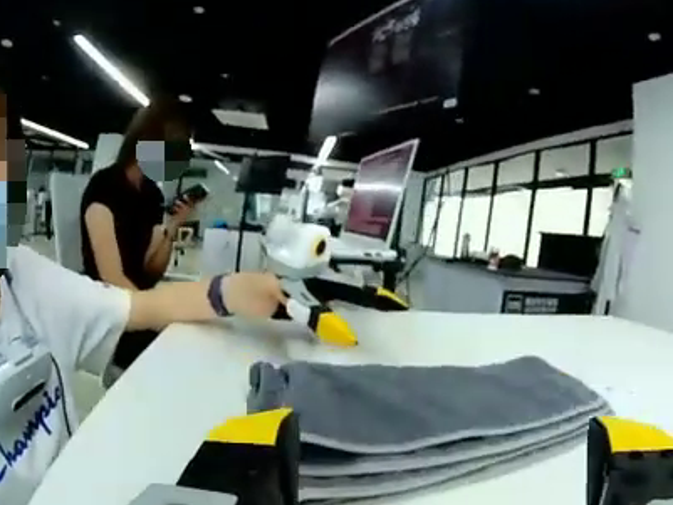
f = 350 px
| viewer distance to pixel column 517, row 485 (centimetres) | 19.6 |
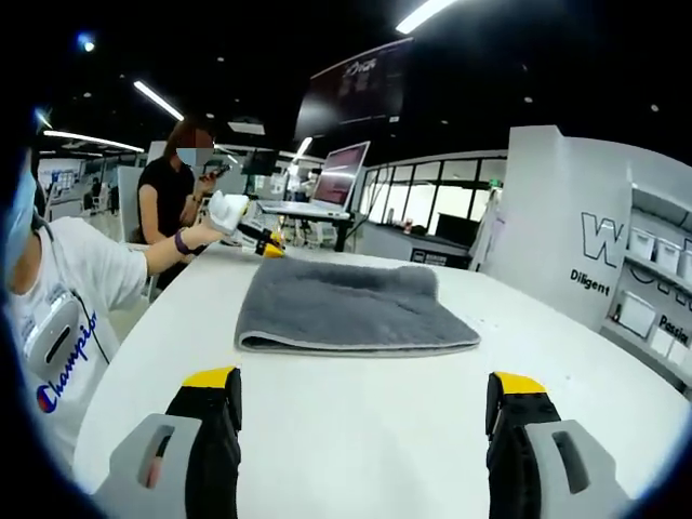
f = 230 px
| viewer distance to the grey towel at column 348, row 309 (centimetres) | 34.4 |
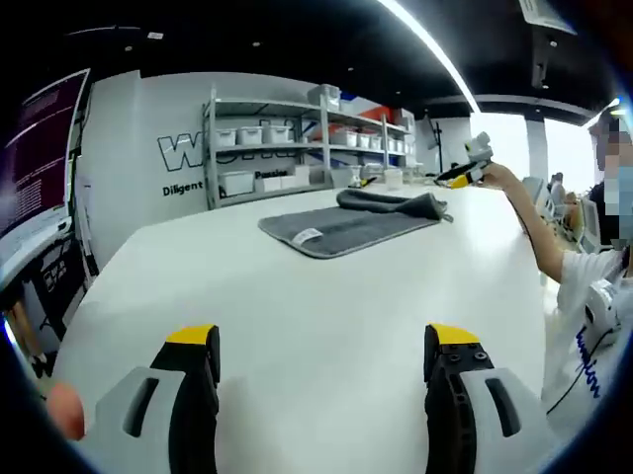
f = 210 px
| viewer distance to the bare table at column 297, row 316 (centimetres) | 19.0 |
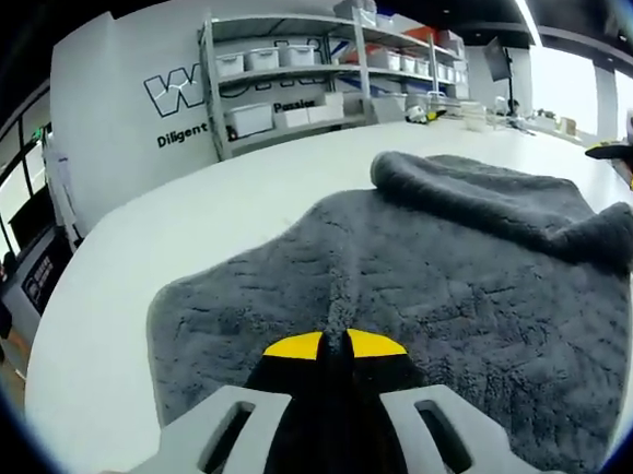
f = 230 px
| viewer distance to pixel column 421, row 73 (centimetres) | 242.3 |
